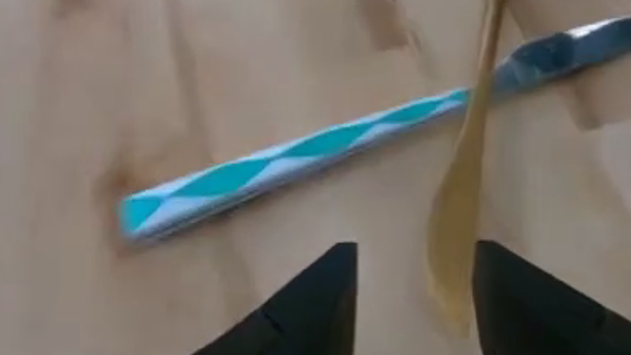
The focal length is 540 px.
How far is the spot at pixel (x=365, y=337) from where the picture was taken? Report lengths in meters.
0.152 meters
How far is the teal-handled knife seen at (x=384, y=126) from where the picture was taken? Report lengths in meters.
0.174 meters
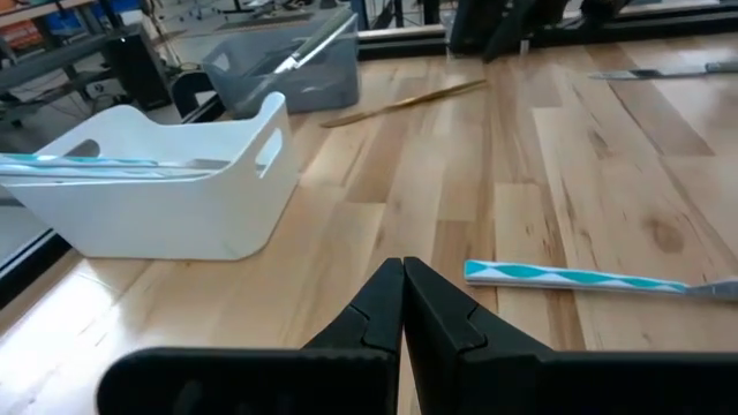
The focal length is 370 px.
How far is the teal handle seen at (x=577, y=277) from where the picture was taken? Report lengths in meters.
0.226 meters
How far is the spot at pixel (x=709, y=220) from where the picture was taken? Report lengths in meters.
0.250 meters
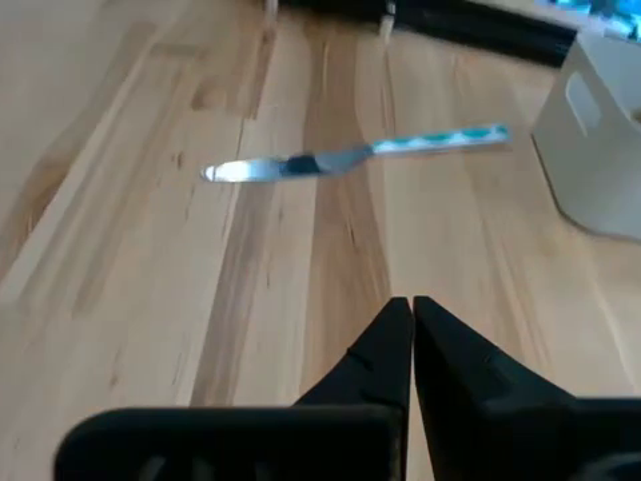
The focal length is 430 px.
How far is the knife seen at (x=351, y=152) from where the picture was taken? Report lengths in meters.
0.296 meters
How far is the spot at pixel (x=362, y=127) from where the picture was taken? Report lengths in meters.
0.316 meters
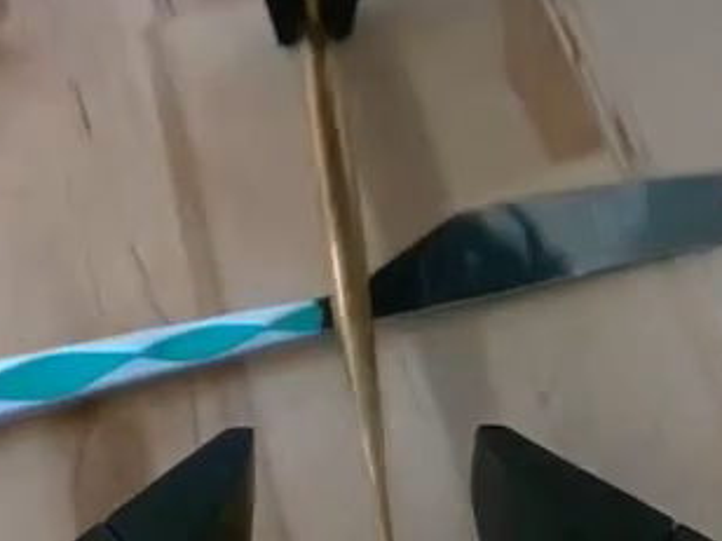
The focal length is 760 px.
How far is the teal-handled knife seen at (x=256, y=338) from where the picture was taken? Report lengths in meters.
0.139 meters
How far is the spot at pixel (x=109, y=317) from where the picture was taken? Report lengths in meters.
0.147 meters
